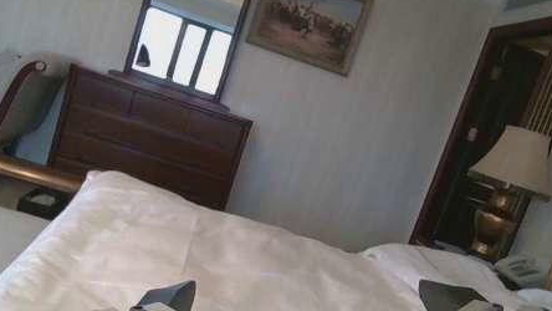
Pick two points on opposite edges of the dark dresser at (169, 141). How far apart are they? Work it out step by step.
Real size ≈ 112.9 cm
Edge pixels: (62, 114), (239, 159)
Apparent size = √((239 - 62)² + (159 - 114)²) = 183 px
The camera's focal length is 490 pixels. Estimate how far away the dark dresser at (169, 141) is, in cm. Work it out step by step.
Depth = focal length × real size / apparent size = 490 × 112.9 / 183 = 302.3 cm
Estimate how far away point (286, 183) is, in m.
3.778
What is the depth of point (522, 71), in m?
3.603
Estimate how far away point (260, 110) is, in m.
3.647
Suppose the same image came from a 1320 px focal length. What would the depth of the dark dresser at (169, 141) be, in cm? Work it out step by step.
Depth = focal length × real size / apparent size = 1320 × 112.9 / 183 = 814.4 cm
